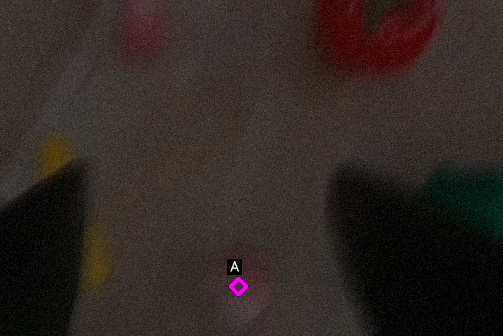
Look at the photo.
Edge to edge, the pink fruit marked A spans 0.029m.
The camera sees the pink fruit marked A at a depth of 0.211m.
